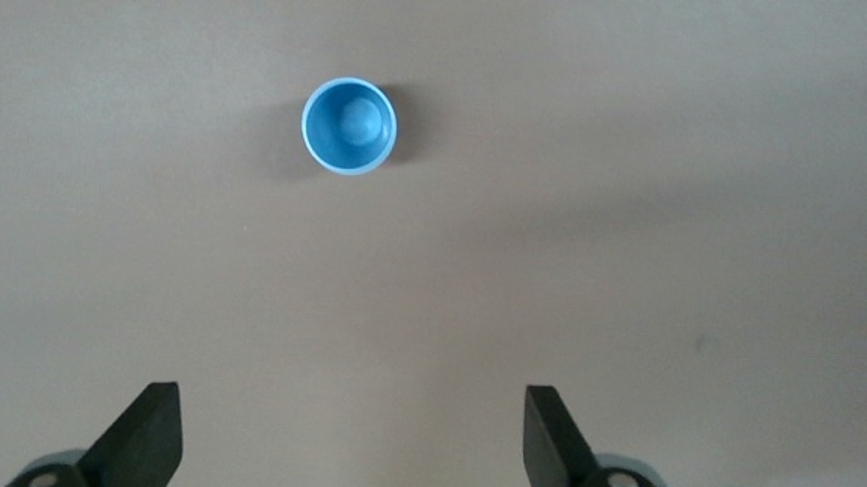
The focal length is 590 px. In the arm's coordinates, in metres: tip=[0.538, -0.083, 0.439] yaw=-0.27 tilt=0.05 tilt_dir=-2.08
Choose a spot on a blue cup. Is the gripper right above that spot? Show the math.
Blue cup: pixel (349, 121)
Going straight down, the gripper lands at: (384, 201)
Gap right in the picture ≈ -0.033 m
Gap up in the picture ≈ 0.082 m
Picture right, in the arm's axes = (cos(yaw), sin(yaw)) = (cos(-0.27), sin(-0.27)) = (0.964, -0.267)
Picture up, in the arm's axes = (-sin(yaw), cos(yaw)) = (0.267, 0.964)
Move = gap right · picture right + gap up · picture up = -0.033 · (0.964, -0.267) + 0.082 · (0.267, 0.964) = (-0.010, 0.088) m
Target = tip + move = (0.538, -0.083) + (-0.010, 0.088) = (0.528, 0.005) m
Distance to move = √((-0.010)² + 0.088²) = 0.089 m
Lined up (within 0.02 m)? 0.089 ≥ 0.02, so no
